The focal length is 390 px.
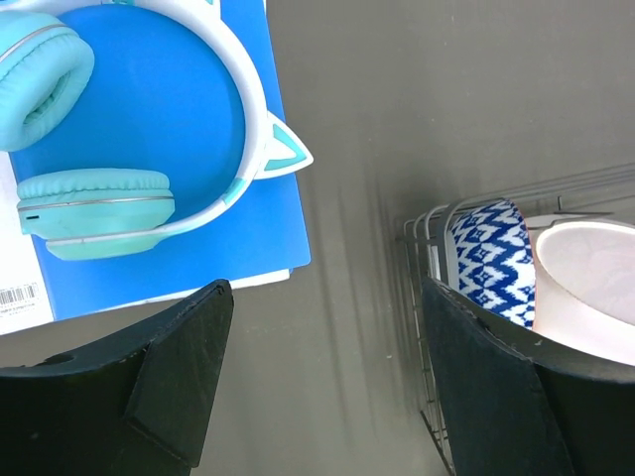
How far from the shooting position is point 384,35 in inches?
13.33

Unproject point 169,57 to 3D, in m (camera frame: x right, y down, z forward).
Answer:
(-0.116, -0.138, 0.291)

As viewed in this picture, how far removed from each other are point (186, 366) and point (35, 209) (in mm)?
179

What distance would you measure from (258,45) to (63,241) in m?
0.205

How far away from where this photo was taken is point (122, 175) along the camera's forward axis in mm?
231

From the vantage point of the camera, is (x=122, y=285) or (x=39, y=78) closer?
(x=39, y=78)

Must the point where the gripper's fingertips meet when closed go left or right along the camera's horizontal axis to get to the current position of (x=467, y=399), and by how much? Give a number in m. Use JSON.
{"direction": "right", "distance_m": 0.037}

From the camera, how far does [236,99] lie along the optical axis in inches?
12.00

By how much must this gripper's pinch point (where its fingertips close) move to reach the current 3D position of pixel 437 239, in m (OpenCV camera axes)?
(0.081, -0.019, 0.127)

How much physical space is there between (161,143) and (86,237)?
0.337 ft

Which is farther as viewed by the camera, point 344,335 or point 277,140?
point 344,335

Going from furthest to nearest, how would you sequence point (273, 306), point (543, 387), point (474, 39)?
point (474, 39), point (273, 306), point (543, 387)

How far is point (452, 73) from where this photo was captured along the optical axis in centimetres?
35.7

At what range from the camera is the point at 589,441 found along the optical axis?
0.057 m

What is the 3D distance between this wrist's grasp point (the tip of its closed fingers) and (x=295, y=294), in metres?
0.191

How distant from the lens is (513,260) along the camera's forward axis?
0.242 meters

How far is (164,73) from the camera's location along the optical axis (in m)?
0.292

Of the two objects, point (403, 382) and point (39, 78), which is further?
point (403, 382)

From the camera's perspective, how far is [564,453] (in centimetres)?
6.3

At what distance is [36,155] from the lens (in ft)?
0.904

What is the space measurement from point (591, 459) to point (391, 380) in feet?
1.068

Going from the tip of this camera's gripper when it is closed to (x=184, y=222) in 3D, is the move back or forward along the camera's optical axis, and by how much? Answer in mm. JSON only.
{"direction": "forward", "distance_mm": 118}

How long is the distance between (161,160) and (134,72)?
6.6 centimetres

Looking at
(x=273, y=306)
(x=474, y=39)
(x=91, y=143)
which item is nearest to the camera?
(x=91, y=143)

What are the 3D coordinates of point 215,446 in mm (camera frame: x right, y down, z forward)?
(-92, 179, 330)

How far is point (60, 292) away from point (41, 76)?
0.153 m

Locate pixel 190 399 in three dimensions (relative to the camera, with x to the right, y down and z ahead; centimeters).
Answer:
(-3.6, 4.4, 10.6)
